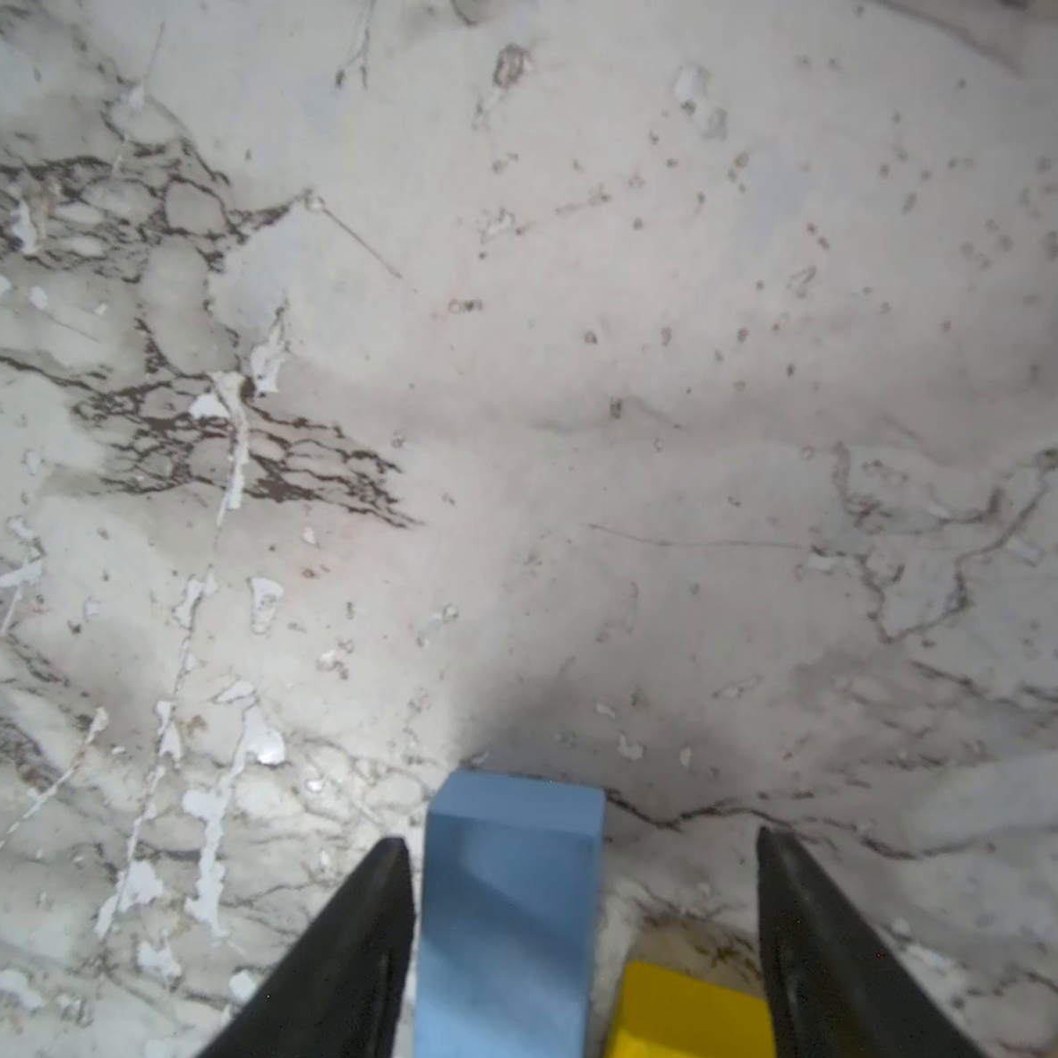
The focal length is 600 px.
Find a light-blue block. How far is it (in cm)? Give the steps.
Position in the image: (514, 833)
Opposite edges: (420, 921), (595, 933)
Apparent span = √((595 − 420)² + (933 − 921)²) = 175 px
True span ≈ 2.8 cm
Depth = focal length × true span / apparent span = 600 × 2.8 / 175 = 9.6 cm
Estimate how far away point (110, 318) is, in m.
0.113
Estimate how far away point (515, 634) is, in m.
0.108
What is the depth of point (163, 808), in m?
0.119
